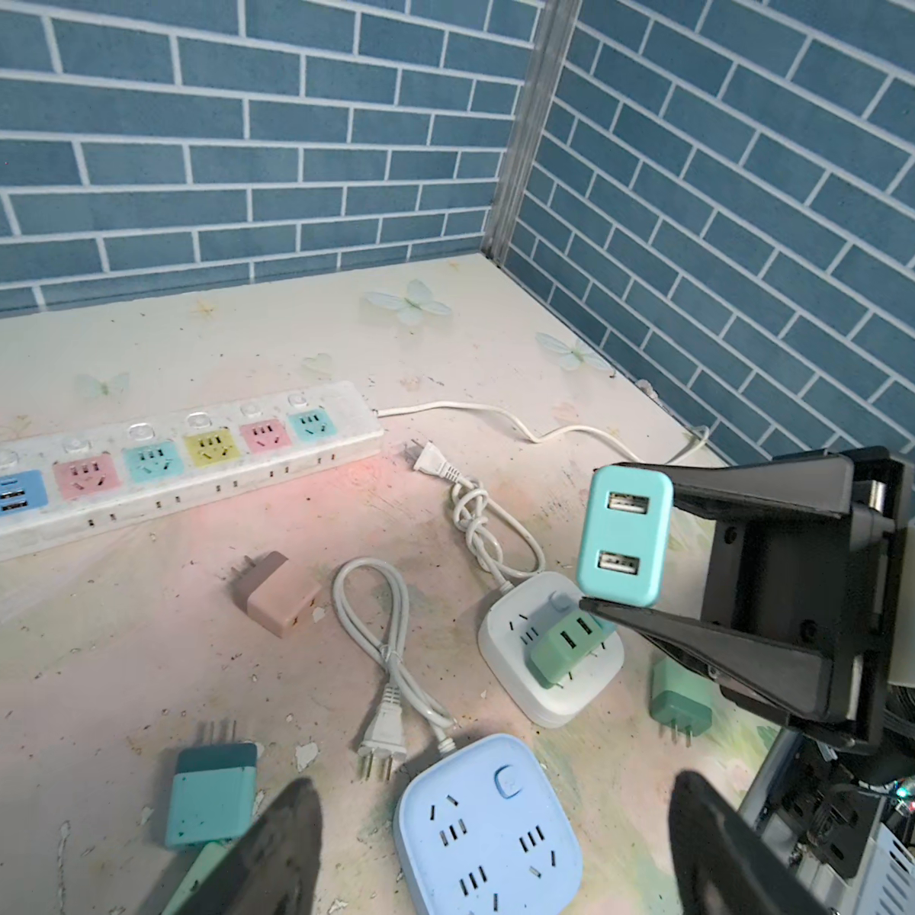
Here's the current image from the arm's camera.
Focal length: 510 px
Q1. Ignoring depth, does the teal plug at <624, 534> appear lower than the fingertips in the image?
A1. No

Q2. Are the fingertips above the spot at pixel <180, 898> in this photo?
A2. Yes

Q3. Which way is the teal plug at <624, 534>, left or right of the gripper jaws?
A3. Right

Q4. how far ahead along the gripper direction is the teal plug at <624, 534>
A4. 3.1 inches

